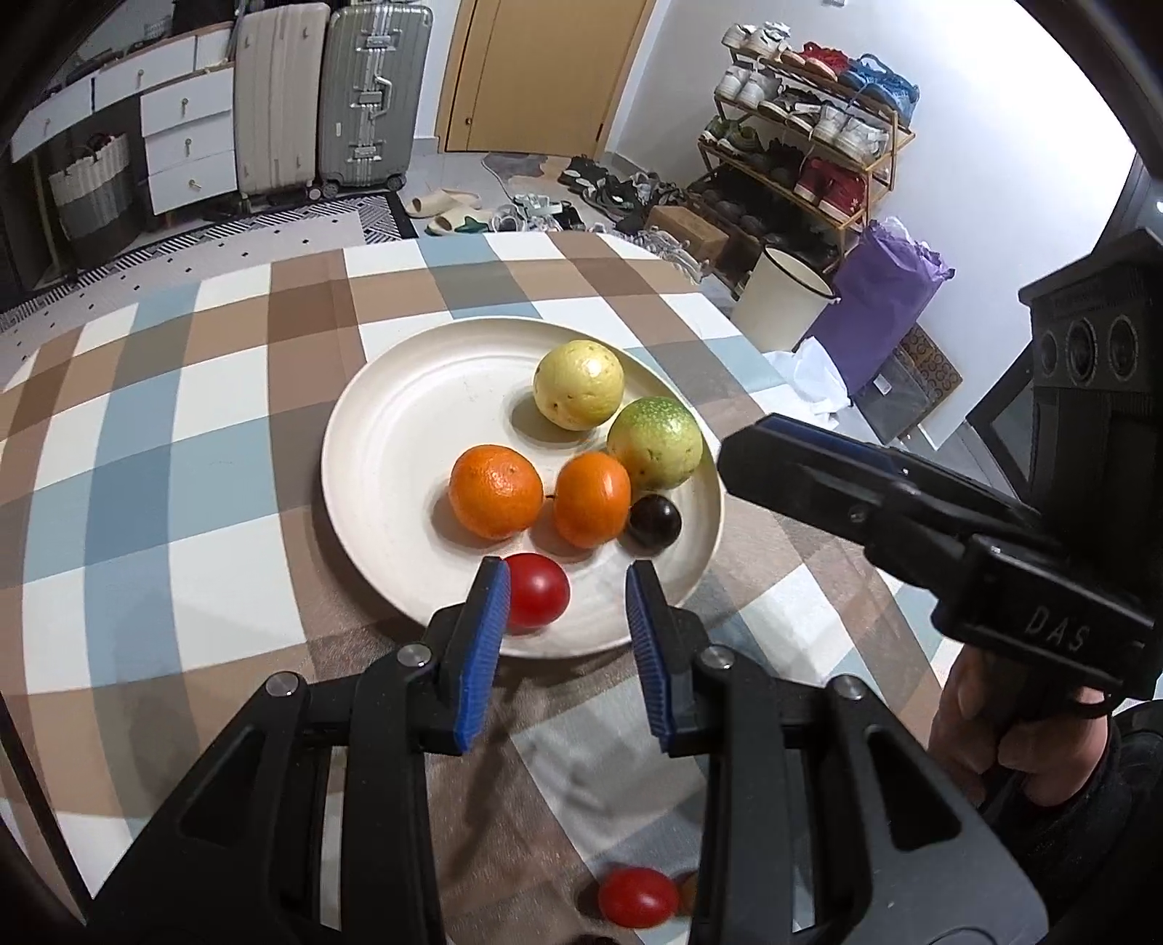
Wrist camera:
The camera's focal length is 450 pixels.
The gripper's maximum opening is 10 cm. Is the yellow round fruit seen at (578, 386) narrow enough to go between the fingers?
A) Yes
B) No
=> A) Yes
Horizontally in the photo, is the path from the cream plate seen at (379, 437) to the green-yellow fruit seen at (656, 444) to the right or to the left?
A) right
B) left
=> A) right
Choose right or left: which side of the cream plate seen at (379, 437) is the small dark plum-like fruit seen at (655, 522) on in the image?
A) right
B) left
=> A) right
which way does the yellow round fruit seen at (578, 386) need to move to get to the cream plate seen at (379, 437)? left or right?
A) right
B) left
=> B) left
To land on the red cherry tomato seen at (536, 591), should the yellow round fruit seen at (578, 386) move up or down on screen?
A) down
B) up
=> A) down
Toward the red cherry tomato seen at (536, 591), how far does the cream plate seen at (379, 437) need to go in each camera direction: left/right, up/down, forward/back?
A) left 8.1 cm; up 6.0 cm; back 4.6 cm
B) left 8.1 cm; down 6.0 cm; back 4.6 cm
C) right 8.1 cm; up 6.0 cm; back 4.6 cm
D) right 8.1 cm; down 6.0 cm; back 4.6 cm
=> D) right 8.1 cm; down 6.0 cm; back 4.6 cm
